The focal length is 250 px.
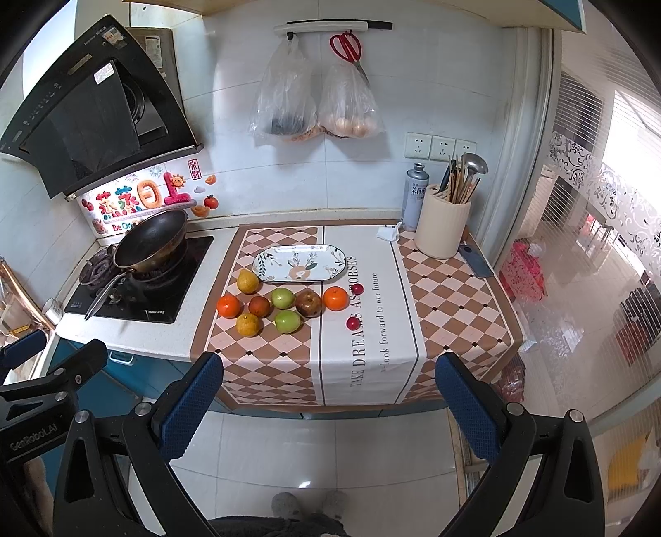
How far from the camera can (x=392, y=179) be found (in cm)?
82.3

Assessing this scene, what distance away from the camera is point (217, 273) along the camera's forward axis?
0.761m

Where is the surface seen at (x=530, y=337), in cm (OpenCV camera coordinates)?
(70.3, 19.7, 66.5)

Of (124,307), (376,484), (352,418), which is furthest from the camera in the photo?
(352,418)

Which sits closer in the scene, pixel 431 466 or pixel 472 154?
pixel 472 154

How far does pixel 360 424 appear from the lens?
111.2 centimetres

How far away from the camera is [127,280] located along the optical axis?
74.6 centimetres

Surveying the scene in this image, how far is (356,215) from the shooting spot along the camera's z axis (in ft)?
3.042

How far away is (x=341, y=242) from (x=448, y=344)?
47.3cm

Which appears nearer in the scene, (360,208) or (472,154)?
(472,154)

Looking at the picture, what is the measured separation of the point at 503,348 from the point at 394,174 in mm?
655

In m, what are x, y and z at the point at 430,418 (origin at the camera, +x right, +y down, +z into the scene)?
(0.528, 0.713, 1.107)

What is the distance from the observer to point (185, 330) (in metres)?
0.610

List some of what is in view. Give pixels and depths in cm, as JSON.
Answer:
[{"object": "checked cloth", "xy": [446, 298], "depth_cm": 65.9}, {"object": "yellow-orange fruit", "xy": [247, 324], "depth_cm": 57.3}, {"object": "reddish-brown fruit", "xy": [260, 305], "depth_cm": 61.5}, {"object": "dark mottled fruit", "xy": [309, 303], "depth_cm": 60.7}, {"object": "utensil holder", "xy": [442, 225], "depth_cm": 68.6}, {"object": "yellow pear", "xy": [247, 281], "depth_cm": 66.5}]

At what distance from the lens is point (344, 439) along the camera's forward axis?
1.061 m

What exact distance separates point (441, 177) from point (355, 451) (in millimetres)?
1242

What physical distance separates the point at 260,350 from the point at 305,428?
780mm

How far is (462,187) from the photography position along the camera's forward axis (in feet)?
2.076
